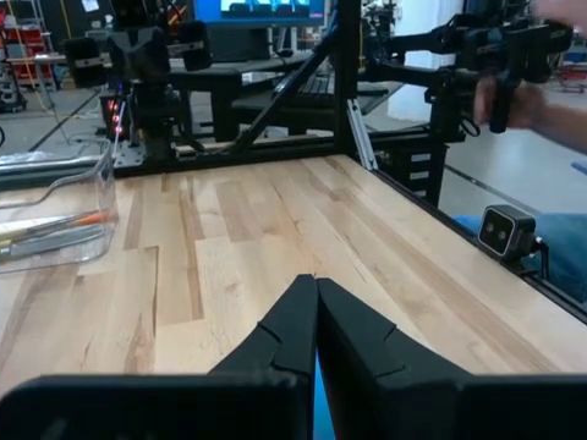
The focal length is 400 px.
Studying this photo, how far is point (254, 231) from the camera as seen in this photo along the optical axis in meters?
0.409

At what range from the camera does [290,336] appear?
70 mm

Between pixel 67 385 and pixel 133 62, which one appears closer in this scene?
pixel 67 385

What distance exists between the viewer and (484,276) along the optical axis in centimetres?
33.7

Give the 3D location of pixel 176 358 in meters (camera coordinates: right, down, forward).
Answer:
(-0.083, 0.098, 0.276)

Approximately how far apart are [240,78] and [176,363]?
3.019 feet

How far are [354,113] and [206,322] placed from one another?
539 millimetres

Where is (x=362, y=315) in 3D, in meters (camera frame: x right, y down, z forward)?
(0.014, 0.019, 0.080)

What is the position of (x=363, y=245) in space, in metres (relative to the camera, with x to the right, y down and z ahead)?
(0.067, 0.024, 0.382)

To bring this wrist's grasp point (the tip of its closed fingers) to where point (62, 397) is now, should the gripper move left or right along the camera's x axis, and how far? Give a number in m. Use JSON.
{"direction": "left", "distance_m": 0.026}

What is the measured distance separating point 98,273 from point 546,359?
0.366 meters

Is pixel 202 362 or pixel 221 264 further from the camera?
pixel 221 264

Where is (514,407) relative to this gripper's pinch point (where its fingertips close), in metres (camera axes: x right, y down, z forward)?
(0.014, -0.003, -0.074)

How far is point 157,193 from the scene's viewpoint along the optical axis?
494mm

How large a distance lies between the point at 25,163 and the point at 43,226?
23.8 cm

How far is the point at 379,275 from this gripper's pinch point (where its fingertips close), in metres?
0.245

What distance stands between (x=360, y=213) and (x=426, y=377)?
1.242ft

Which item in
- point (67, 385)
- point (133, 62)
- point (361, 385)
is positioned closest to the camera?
point (67, 385)

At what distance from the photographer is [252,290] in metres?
0.334

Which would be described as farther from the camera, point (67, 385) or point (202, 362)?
point (202, 362)

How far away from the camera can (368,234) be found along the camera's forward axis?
0.397 m

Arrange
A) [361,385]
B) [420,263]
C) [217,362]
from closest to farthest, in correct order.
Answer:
[361,385] < [217,362] < [420,263]

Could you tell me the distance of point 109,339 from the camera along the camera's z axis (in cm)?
29.3

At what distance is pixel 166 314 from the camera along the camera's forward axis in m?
0.314

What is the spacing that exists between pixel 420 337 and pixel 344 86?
1.965 feet

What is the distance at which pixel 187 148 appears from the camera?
0.656m

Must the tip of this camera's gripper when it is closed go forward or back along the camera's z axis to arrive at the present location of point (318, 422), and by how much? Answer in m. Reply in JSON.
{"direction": "forward", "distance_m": 0.124}
